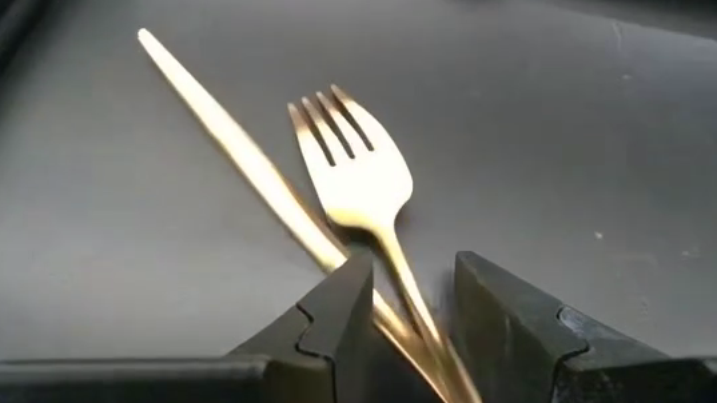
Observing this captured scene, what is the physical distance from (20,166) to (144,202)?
0.124 ft

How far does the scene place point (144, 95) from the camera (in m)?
0.13

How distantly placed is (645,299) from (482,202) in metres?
0.05

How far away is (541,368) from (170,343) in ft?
0.28

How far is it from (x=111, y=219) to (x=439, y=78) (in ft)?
0.34

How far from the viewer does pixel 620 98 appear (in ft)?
0.44

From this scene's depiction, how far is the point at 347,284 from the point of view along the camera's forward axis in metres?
0.09

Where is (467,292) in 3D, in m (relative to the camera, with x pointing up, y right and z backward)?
(-0.020, 0.024, -0.093)

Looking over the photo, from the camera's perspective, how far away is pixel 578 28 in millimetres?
144

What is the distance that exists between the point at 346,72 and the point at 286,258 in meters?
0.06

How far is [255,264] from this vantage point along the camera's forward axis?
0.11 meters

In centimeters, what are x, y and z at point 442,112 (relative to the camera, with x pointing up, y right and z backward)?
(2.7, 2.6, -13.1)

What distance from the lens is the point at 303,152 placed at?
0.12 m

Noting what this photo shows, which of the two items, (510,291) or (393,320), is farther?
(393,320)

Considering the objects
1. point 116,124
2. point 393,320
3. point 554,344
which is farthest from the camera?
point 116,124

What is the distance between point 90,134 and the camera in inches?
4.98

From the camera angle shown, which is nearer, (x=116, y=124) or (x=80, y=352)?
(x=80, y=352)

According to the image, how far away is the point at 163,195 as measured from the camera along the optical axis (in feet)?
0.39

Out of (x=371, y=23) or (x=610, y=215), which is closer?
(x=610, y=215)

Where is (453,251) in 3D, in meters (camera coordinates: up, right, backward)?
(-0.013, 0.026, -0.116)

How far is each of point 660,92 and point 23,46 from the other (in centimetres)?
20.3

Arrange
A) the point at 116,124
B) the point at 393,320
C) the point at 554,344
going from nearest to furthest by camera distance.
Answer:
1. the point at 554,344
2. the point at 393,320
3. the point at 116,124

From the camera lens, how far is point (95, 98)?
0.13m
